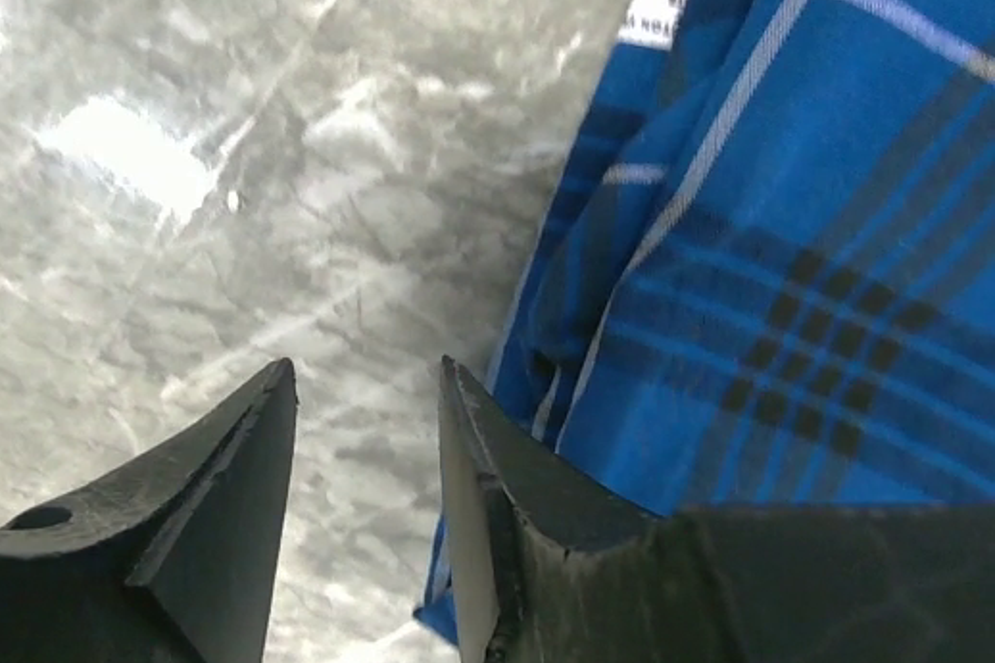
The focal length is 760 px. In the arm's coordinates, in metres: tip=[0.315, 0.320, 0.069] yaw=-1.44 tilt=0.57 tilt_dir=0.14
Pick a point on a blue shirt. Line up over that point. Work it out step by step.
Blue shirt: at (803, 223)
Going straight down, the gripper lands at: (379, 303)
Offset right in the picture ≈ 0.088 m
Offset up in the picture ≈ 0.031 m
Picture right, in the arm's axes = (cos(yaw), sin(yaw)) = (cos(-1.44), sin(-1.44)) = (0.130, -0.991)
Picture up, in the arm's axes = (-sin(yaw), cos(yaw)) = (0.991, 0.130)
Move = offset right · picture right + offset up · picture up = 0.088 · (0.130, -0.991) + 0.031 · (0.991, 0.130) = (0.042, -0.083) m
Goal = tip + move = (0.315, 0.320) + (0.042, -0.083) = (0.357, 0.237) m
Length of the move = √(0.042² + (-0.083)²) = 0.093 m
Lined up already (within 0.02 m)? 0.093 ≥ 0.02, so no
